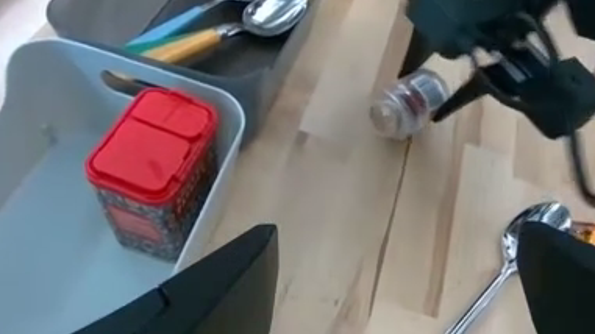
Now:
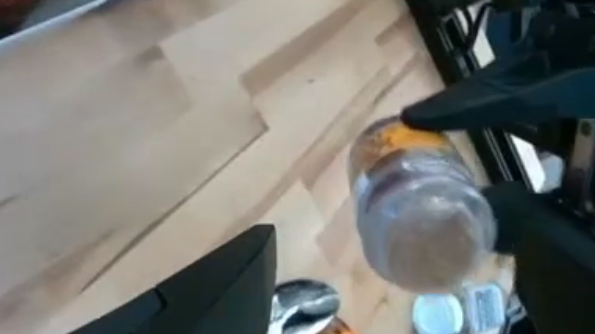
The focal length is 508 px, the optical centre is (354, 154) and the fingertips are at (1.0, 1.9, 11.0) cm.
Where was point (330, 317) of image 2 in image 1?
[565, 226]
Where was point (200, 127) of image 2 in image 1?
[365, 161]
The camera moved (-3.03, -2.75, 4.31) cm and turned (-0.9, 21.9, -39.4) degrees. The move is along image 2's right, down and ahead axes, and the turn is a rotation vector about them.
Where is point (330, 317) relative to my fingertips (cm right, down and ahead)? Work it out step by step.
In image 1: (565, 226)
Lens distortion: small
With the camera's turn undone = (565, 226) rotated by (0.9, -21.9, 39.4) degrees = (290, 263)
Shift in y = 263 − 317 = -54 px
Pixels from centre = 263 − 154 = 109 px
Depth = (focal length × move down − pixels from centre × move ahead) ÷ shift = (508 × (-2.75) − 109 × 4.31) ÷ (-54) = (-1397 − 469.79) ÷ (-54) = -1866.79 ÷ (-54) = 34.6 cm
Right of the camera = (x − centre x) × depth ÷ focal length = (330 − 354) × 34.6 ÷ 508 = -1.6 cm
Down from the camera = (y − centre y) × depth ÷ focal length = (317 − 154) × 34.6 ÷ 508 = 11.1 cm
Offset = (right, down, depth) − fingertips = (-1.6, 11.1, 34.6) − (1.0, 1.9, 11.0) = (-2.6, 9.2, 23.6) cm
Is that point where the fingertips would close? no
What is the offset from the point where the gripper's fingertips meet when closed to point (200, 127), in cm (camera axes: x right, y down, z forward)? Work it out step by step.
In image 1: (365, 161)
Lens distortion: small
With the camera's turn undone = (365, 161) rotated by (0.9, -21.9, 39.4) degrees = (174, 92)
Shift in y = 92 − 127 = -35 px
Pixels from centre = 92 − 154 = -62 px
Depth = (focal length × move down − pixels from centre × move ahead) ÷ shift = (508 × (-2.75) − (-62) × 4.31) ÷ (-35) = (-1397 − (-267.22)) ÷ (-35) = -1129.78 ÷ (-35) = 32.3 cm
Right of the camera = (x − centre x) × depth ÷ focal length = (200 − 354) × 32.3 ÷ 508 = -9.8 cm
Down from the camera = (y − centre y) × depth ÷ focal length = (127 − 154) × 32.3 ÷ 508 = -1.7 cm
Offset = (right, down, depth) − fingertips = (-9.8, -1.7, 32.3) − (1.0, 1.9, 11.0) = (-10.8, -3.6, 21.3) cm
Is that point where the fingertips would close? no
